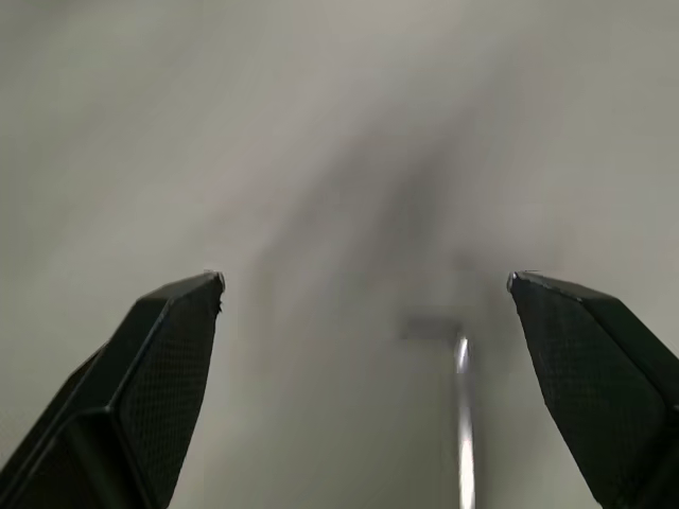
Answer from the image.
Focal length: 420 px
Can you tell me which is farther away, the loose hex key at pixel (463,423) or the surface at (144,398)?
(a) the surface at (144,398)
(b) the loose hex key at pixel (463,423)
(b) the loose hex key at pixel (463,423)

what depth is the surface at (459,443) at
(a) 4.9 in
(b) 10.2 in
(a) 4.9 in

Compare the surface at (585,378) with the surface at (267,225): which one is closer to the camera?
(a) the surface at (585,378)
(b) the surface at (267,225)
(a) the surface at (585,378)

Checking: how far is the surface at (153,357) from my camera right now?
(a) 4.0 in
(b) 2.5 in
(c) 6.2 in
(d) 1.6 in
(b) 2.5 in

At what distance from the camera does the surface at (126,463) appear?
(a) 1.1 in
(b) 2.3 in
(b) 2.3 in

